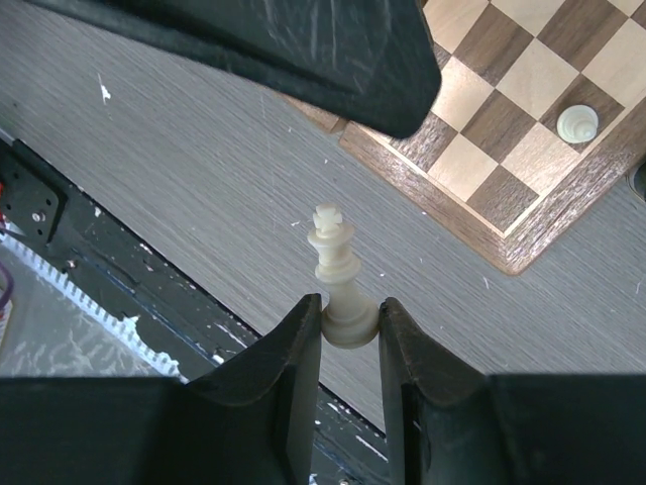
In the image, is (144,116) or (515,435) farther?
(144,116)

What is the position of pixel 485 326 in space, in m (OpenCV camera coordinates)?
(0.121, 0.063, 0.317)

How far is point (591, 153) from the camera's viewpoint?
228 millimetres

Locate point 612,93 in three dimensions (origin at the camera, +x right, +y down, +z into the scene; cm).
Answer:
(15.0, -7.7, 21.4)

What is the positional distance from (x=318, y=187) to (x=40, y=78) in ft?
0.87

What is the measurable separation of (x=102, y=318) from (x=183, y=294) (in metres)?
0.12

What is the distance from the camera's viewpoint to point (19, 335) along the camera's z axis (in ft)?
1.77

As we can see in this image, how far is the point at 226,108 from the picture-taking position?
333 millimetres

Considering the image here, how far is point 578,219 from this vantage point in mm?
243

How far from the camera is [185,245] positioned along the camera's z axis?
39.9 centimetres

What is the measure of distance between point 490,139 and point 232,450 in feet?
0.77

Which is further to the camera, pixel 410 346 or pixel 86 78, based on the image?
pixel 86 78

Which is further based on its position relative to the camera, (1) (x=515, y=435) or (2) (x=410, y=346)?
(2) (x=410, y=346)

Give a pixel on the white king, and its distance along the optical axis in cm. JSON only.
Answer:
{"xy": [336, 257], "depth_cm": 12.2}

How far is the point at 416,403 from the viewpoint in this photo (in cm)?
6.2

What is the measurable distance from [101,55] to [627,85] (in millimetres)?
368

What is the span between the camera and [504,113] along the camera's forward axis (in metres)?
0.24

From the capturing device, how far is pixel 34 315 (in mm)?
515
